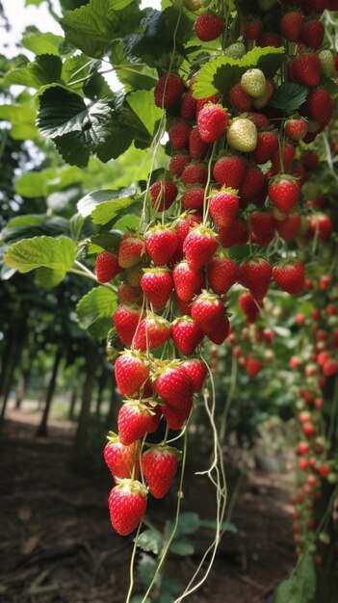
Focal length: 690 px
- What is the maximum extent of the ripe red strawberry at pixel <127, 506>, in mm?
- 37mm
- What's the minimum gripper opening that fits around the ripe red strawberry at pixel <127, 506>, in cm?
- 2.5cm
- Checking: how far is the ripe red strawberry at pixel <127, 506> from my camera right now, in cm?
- 45.9cm
